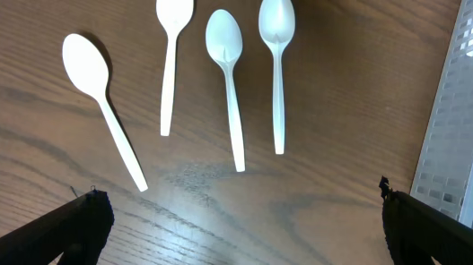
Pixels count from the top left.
If your gaze crosses the photo side to side and lands on the white plastic utensil at (174, 4) later than the spoon at (84, 63), which edge is it heading toward, left or right?
A) left B) right

B) right

A curtain is raised over the photo from its bottom edge. Which of the white plastic utensil at (174, 4) or the spoon at (84, 63) gets covered first?
A) the white plastic utensil B) the spoon

B) the spoon

To put the spoon at (84, 63) on the opposite side of the white plastic utensil at (174, 4) in the camera's view, should it be moved right or left?
A) left B) right

B) right

In a Cartesian frame with y pointing up over the image, would subtracting the y of the white plastic utensil at (174, 4) from the y of the spoon at (84, 63) give a negative or positive number?
A) negative B) positive

A) negative

